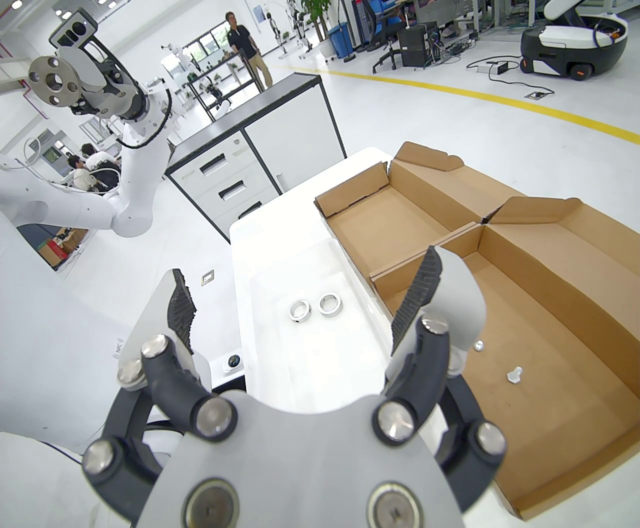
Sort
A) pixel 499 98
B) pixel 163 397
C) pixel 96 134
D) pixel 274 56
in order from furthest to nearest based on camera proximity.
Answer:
1. pixel 274 56
2. pixel 96 134
3. pixel 499 98
4. pixel 163 397

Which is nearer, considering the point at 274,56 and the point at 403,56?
the point at 403,56

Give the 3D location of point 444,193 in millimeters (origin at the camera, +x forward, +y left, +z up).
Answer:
(478, -274, 126)

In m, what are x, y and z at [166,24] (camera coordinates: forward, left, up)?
(4.351, 2.727, 4.458)

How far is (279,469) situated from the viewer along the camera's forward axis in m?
0.049

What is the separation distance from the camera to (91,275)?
275.1 centimetres

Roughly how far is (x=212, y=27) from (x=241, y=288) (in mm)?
6259

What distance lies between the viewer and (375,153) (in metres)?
0.795

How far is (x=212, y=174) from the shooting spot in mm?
1035

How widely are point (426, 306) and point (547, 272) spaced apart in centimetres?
37.4

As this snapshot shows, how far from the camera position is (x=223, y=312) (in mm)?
1535

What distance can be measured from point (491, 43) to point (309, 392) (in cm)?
405.5

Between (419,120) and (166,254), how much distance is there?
8.826 ft

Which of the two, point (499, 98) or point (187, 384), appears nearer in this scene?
point (187, 384)

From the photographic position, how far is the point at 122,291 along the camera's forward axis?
2.233m

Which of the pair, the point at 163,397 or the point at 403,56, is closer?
the point at 163,397

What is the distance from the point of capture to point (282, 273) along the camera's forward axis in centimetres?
51.5

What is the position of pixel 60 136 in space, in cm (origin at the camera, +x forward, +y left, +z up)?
(463.8, 504.5, 243.7)

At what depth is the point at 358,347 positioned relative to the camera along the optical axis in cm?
41.3

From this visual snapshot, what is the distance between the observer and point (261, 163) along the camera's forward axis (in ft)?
3.481

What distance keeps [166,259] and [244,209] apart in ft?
5.115

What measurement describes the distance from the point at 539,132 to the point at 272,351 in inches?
83.21

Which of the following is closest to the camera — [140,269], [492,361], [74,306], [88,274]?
[492,361]
